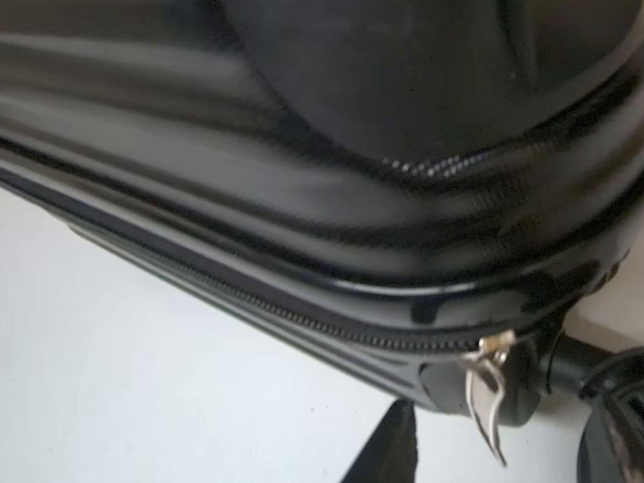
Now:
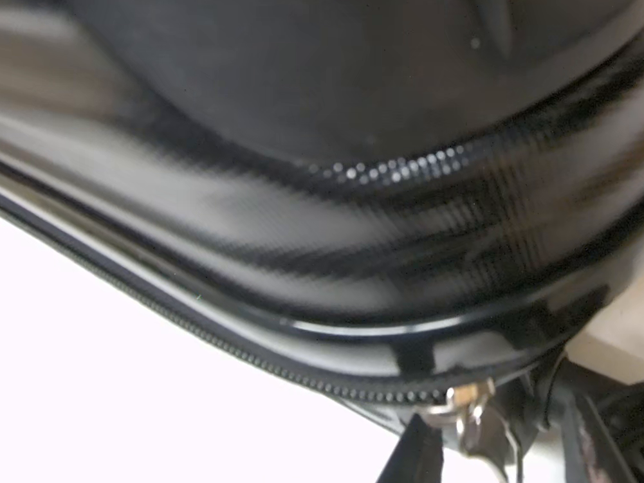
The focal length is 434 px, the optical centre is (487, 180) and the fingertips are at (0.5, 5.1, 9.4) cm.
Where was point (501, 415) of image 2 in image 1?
[512, 375]
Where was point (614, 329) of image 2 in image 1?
[605, 309]
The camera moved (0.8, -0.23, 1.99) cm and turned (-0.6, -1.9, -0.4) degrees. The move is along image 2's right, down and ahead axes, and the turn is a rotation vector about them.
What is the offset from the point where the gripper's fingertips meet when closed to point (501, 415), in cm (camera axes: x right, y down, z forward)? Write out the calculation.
In image 1: (512, 375)
Lens distortion: small
With the camera's turn undone = (512, 375) rotated by (0.6, 1.9, 0.4) degrees = (525, 370)
Parallax in y = 370 - 415 = -45 px
Pixels from centre = 370 - 180 = 190 px
Depth = (focal length · move down - pixels from centre · move ahead) / parallax = (434 · (-0.23) - 190 · 1.99) / (-45) = (-99.82 - 378.1) / (-45) = -477.92 / (-45) = 10.6 cm
Right of the camera ≈ 0.4 cm
Down from the camera ≈ 5.4 cm
From the fingertips = (right, down, depth) - fingertips = (0.4, 5.4, 10.6) - (0.5, 5.1, 9.4) = (-0.1, 0.3, 1.2) cm
Between the fingers? maybe
